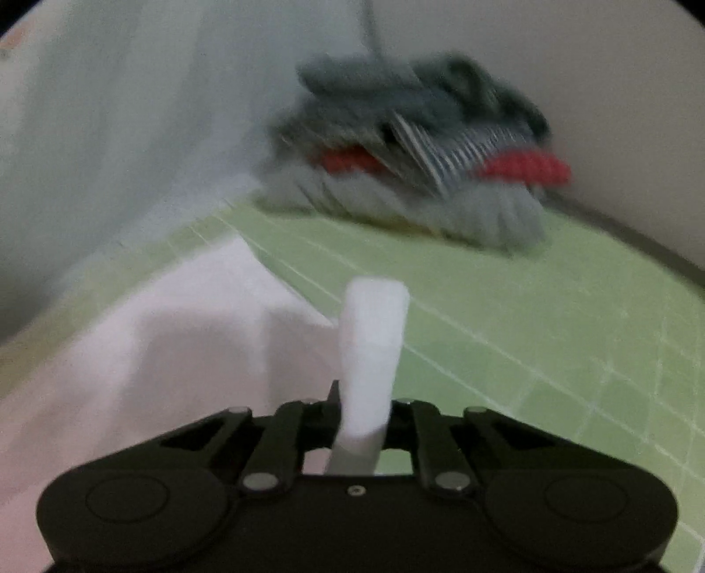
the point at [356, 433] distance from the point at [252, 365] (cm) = 14
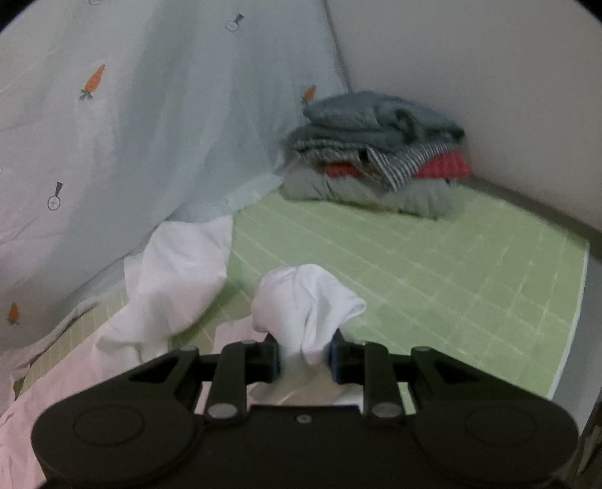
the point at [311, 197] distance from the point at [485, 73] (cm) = 40
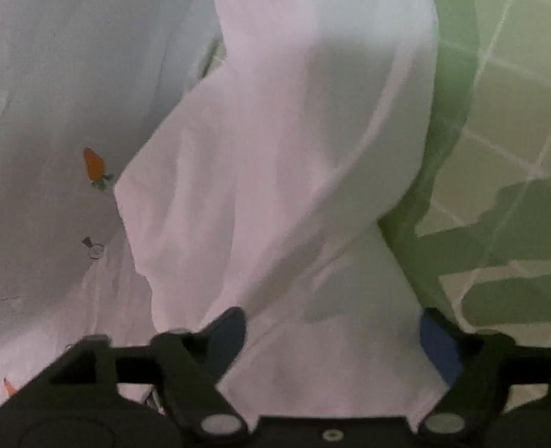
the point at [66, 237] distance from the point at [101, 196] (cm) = 7
